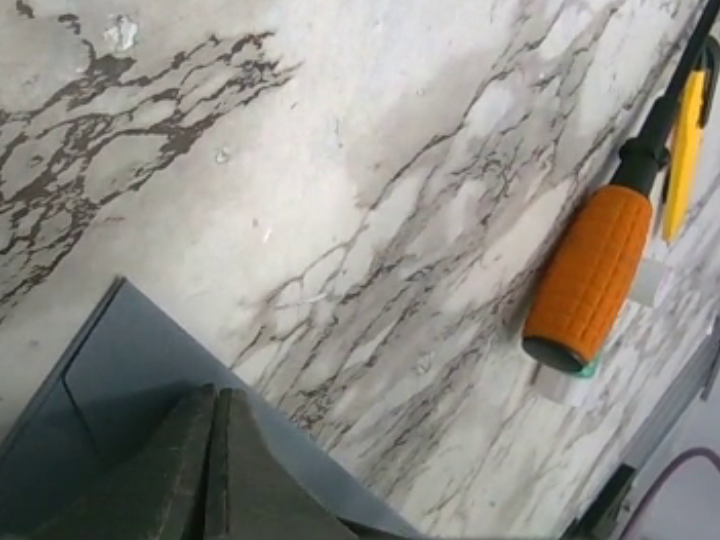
Input: Give me the range from the camera to point <202, 35>. In centimeters, please.
Output: 11.8
Input: Looking at this photo, what's the depth of point <651, 95>? In centimeters, please.
Output: 31.9
Input: Tell me the distance from the viewpoint to point <212, 508>. In centimeters, please.
Output: 8.8
Input: What's the depth to point <161, 483>? In centimeters, please.
Output: 9.3
Input: I'd like the distance from the camera to point <538, 241>. In centimeters, please.
Output: 27.6
Input: What is the distance between the camera and point <641, 352>? In centimeters, please.
Output: 50.5
Input: Is point <271, 313> out past 29 cm from the camera?
Output: no
Input: What is the true 3D distance from point <641, 352> to point <202, 35>? In centimeters, please.
Output: 43.9
